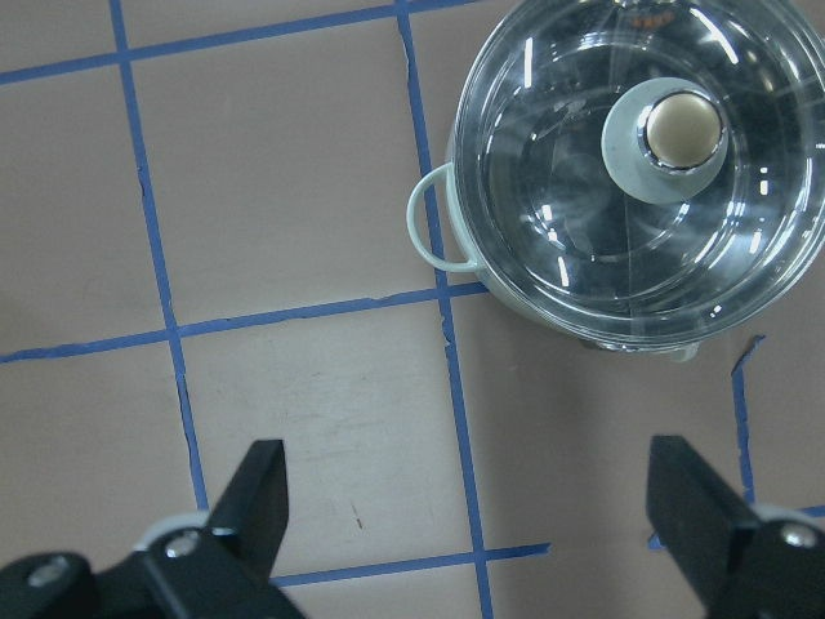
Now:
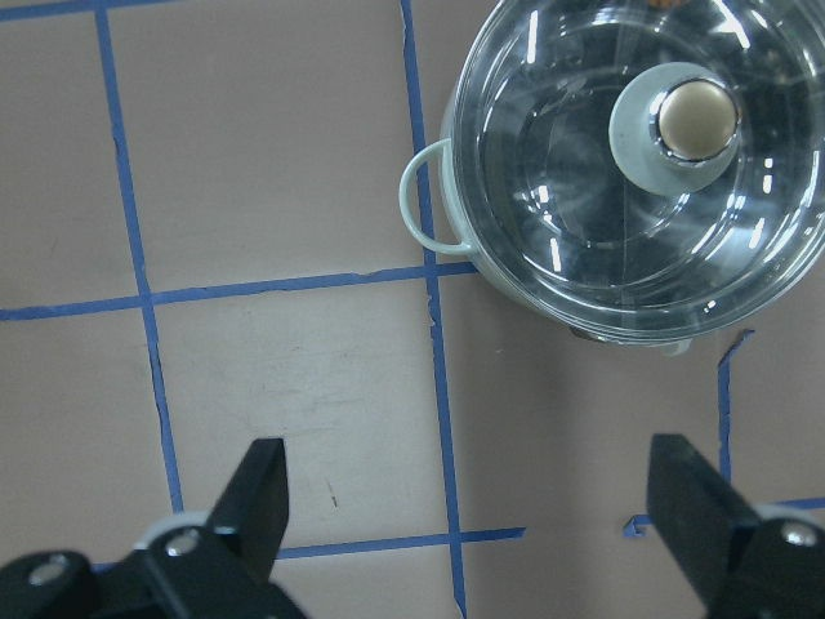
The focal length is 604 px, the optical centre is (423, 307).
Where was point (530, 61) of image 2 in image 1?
[527, 86]
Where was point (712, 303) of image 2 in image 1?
[717, 308]
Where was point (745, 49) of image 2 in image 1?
[732, 61]
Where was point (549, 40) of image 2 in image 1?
[543, 65]
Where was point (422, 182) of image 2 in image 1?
[430, 206]
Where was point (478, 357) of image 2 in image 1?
[494, 375]
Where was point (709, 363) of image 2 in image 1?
[724, 370]
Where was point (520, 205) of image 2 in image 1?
[526, 226]
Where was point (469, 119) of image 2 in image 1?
[470, 143]
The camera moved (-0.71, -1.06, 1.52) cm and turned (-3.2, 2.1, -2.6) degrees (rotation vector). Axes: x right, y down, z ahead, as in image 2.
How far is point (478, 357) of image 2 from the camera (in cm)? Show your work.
Same point in image 1: (494, 375)
Lens distortion: small
Without the rotation = (494, 375) rotated by (3.2, -2.1, 2.6) degrees = (469, 343)
Parallax in y = 343 - 357 = -14 px
Pixels from centre = 343 - 307 = 36 px
Depth = (focal length × move down - pixels from centre × move ahead) / parallax = (604 × (-1.06) - 36 × 1.52) / (-14) = (-640.24 - 54.72) / (-14) = -694.96 / (-14) = 49.6 cm
